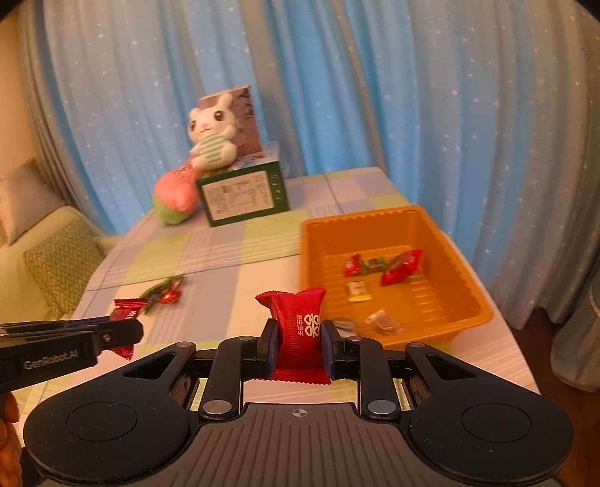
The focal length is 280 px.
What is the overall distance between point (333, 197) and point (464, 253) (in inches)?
27.10

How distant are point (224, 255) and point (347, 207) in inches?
11.67

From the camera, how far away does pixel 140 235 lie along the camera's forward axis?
744 mm

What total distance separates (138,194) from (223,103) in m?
0.87

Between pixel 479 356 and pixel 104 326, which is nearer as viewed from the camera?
pixel 104 326

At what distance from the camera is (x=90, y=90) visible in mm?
862

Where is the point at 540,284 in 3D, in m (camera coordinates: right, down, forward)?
(1.004, 0.107, 0.843)

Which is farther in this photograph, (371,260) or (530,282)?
(530,282)

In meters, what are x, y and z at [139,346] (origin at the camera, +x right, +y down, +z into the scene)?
(-0.263, 0.145, 0.397)

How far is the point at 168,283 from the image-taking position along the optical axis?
1.593 ft

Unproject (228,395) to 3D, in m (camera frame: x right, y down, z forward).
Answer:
(-0.017, 0.033, 0.062)

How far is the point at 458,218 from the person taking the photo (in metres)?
0.91

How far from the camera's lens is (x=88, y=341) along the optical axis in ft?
0.36

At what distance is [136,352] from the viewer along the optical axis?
38.7cm

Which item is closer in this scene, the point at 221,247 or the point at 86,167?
the point at 221,247

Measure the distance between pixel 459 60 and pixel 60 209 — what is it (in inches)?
76.02

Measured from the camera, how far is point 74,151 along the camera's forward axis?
109.7cm

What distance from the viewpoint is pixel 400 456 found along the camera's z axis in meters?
0.04

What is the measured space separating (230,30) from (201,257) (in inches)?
29.98

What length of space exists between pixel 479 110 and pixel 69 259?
1788 mm

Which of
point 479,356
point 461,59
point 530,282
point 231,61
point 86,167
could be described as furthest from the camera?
point 86,167

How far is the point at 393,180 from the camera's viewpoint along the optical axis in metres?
0.91

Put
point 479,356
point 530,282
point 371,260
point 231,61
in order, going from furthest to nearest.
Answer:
1. point 530,282
2. point 231,61
3. point 371,260
4. point 479,356
